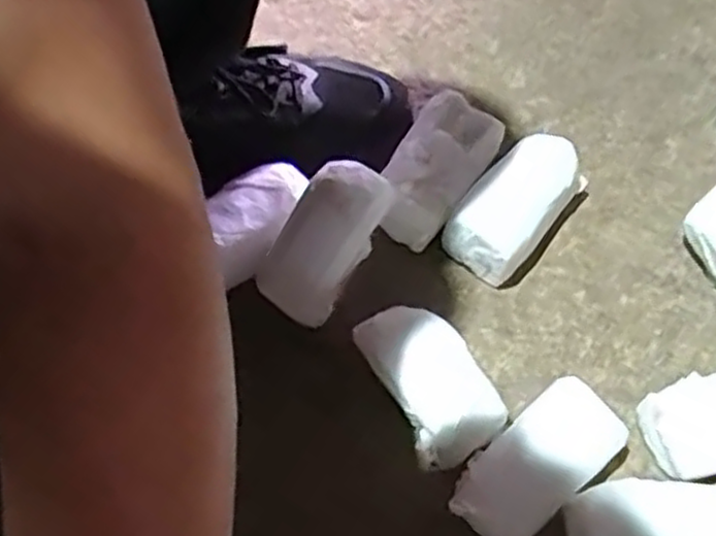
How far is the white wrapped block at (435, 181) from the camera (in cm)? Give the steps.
Edges: (476, 108), (388, 236)
Physical span ≈ 11.8 cm
Apparent span = √((476 - 388)² + (236 - 108)²) = 155 px
Focal length ≈ 780 px
Distance from the camera = focal length · physical span / apparent span = 780 · 11.8 / 155 = 59.4 cm
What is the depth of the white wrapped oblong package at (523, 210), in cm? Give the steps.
Edges: (568, 139), (465, 267)
Physical span ≈ 12.2 cm
Apparent span = √((568 - 465)² + (267 - 139)²) = 164 px
Distance from the camera = focal length · physical span / apparent span = 780 · 12.2 / 164 = 58.0 cm
